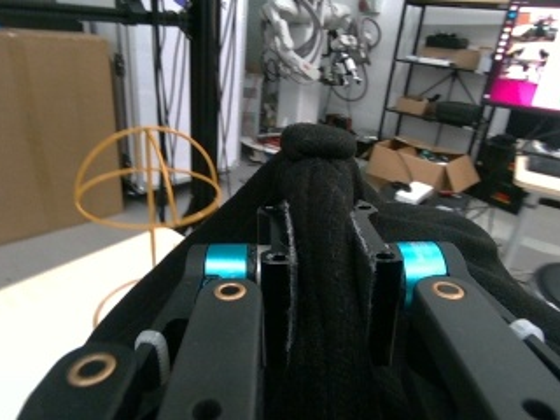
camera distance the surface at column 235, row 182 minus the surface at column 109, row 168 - 70 cm.
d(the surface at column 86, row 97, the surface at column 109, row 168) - 36 cm.
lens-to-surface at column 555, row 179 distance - 120 cm.
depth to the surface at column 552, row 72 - 134 cm.
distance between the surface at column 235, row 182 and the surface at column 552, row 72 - 179 cm.
